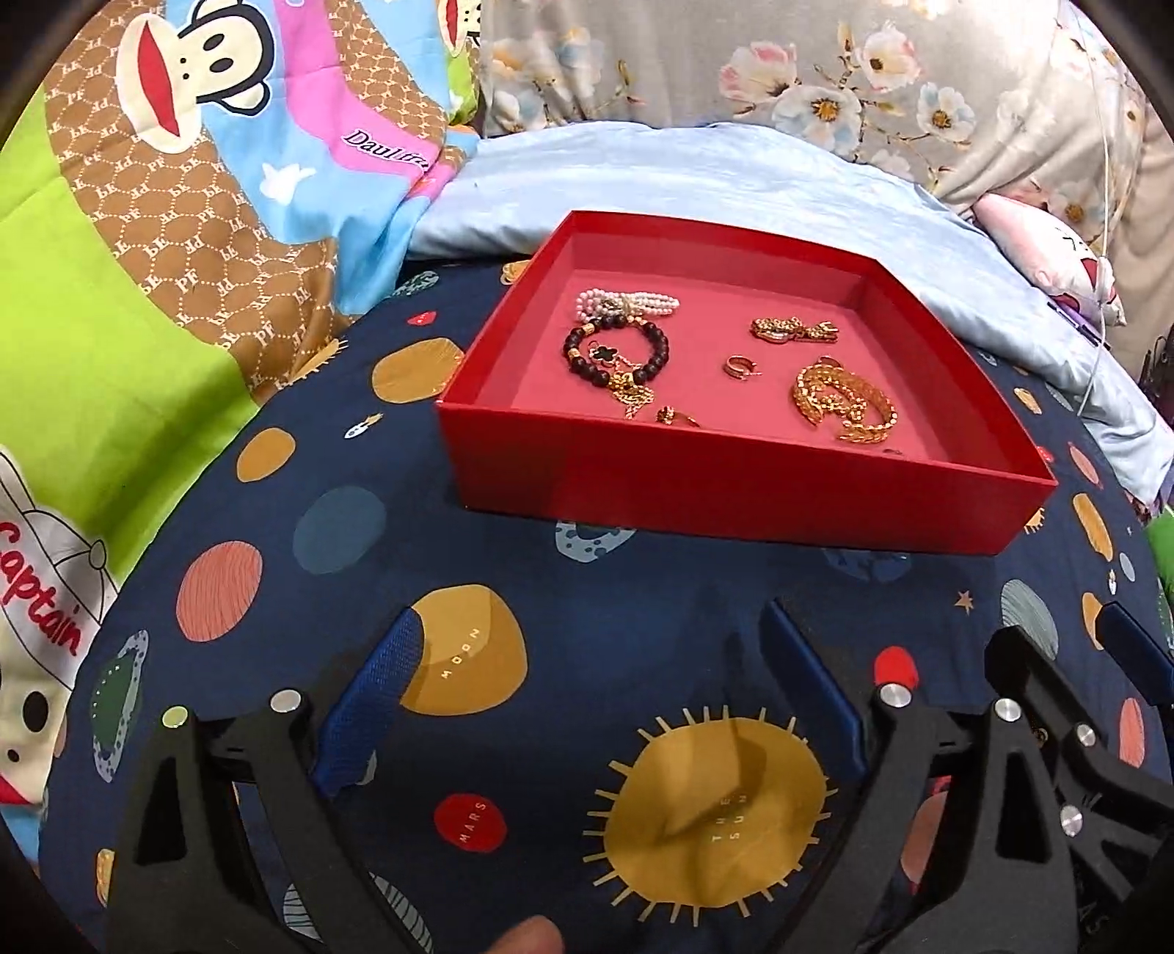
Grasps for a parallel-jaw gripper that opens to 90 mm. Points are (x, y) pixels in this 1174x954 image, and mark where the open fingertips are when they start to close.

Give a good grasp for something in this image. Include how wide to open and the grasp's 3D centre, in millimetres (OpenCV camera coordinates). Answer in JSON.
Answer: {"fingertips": [[778, 383], [903, 420]], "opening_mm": 77, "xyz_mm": [136, -40, 210]}

